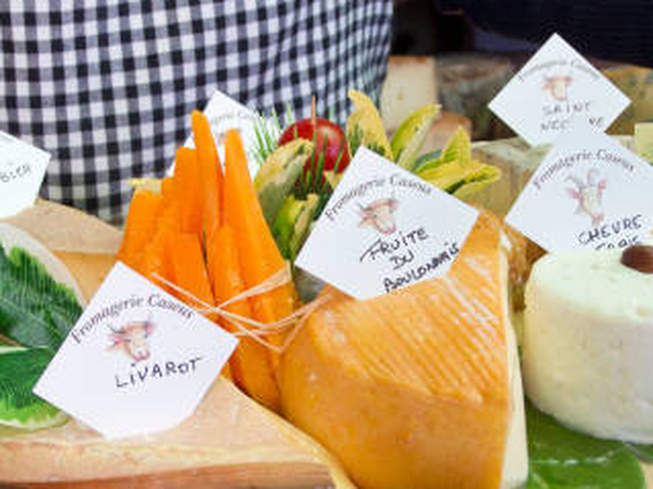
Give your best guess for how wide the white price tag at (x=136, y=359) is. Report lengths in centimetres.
Around 6.6 centimetres across.
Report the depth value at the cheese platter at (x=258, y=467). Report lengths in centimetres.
Maybe 54.6 centimetres.
